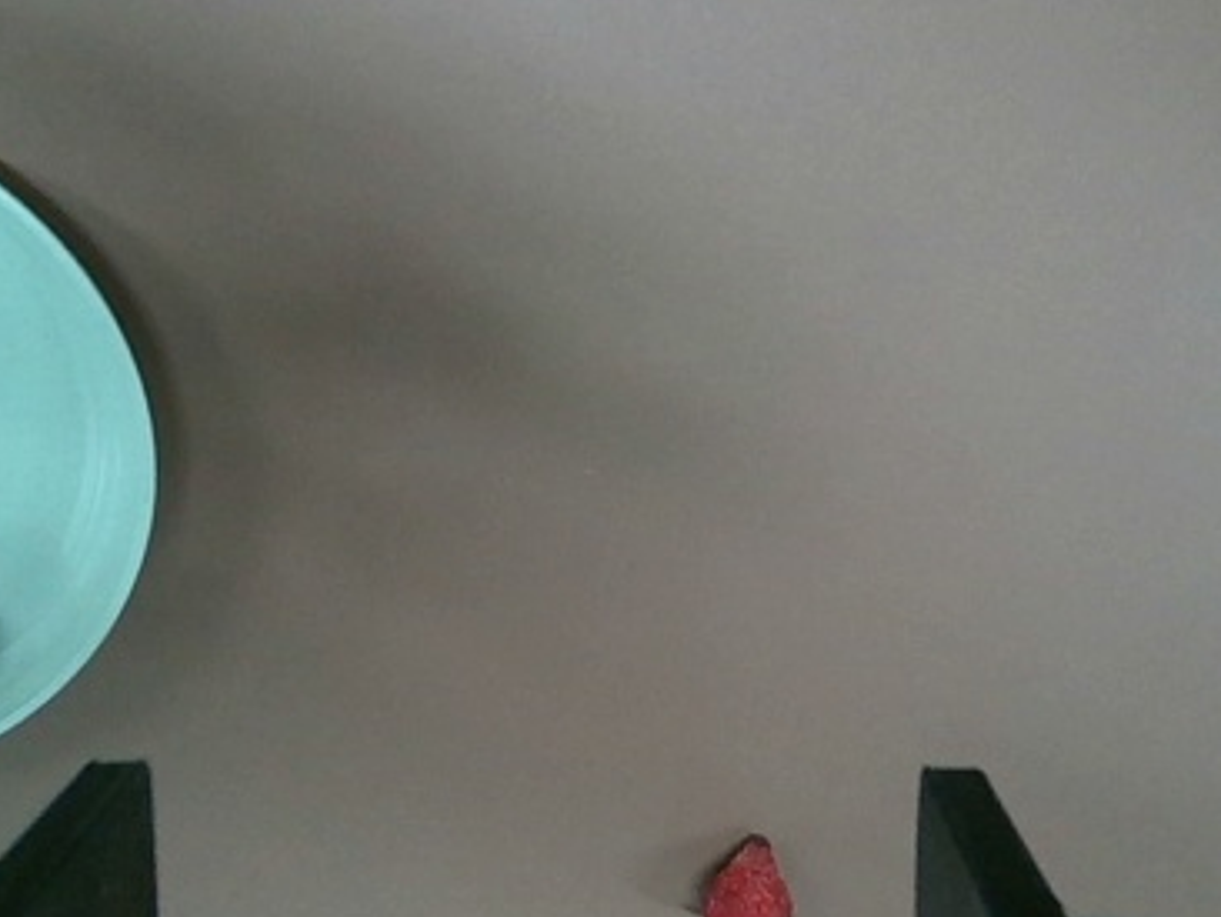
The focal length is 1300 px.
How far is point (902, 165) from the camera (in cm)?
37.7
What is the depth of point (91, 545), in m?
0.356
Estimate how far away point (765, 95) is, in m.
0.363
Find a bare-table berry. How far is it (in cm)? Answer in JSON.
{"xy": [745, 895], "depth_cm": 42.9}
